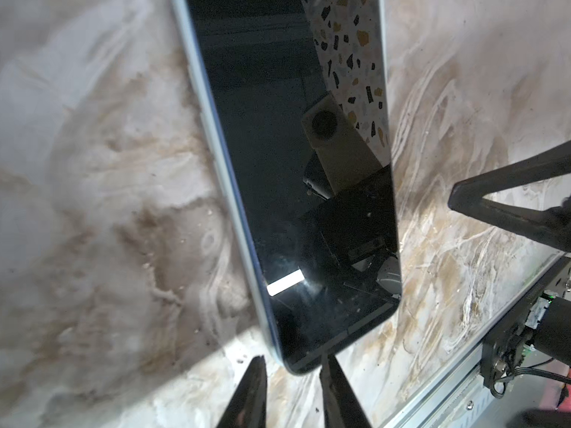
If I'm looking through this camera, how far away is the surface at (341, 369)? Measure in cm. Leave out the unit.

8.0

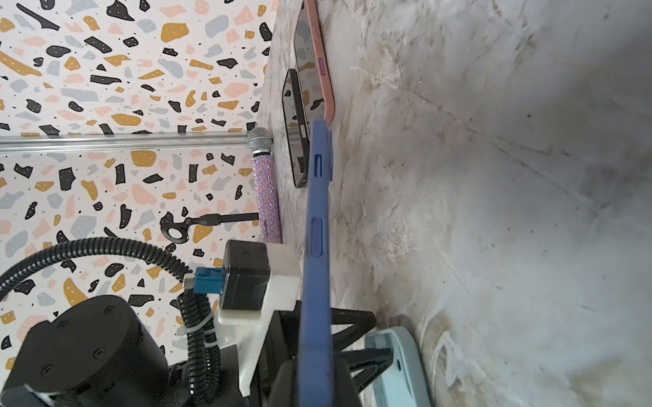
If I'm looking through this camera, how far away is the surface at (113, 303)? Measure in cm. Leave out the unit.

20.8

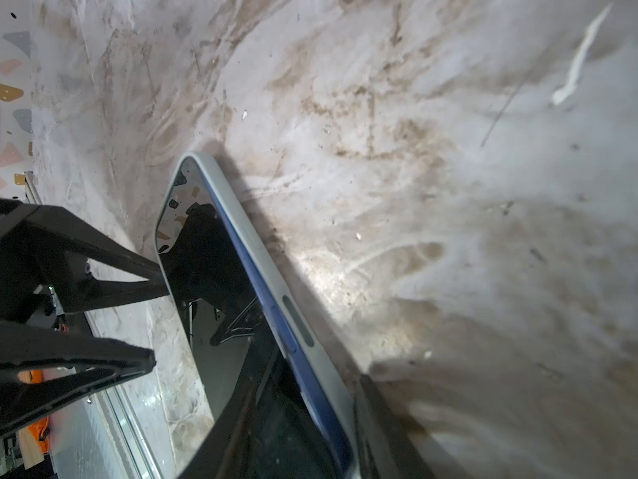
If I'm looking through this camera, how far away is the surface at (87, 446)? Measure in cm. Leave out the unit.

34.4

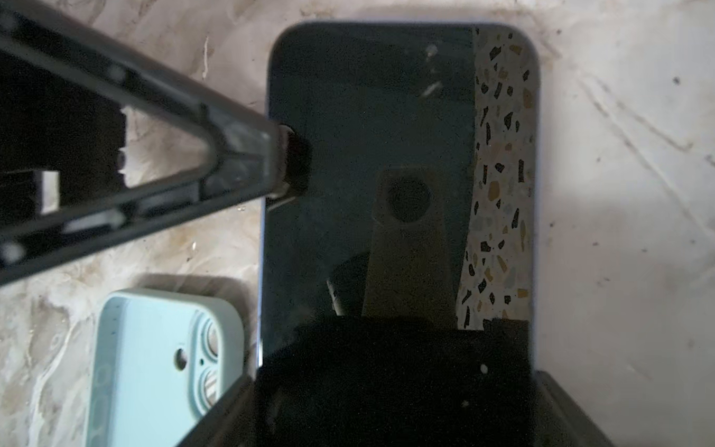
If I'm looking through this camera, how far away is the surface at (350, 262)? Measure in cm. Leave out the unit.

9.7

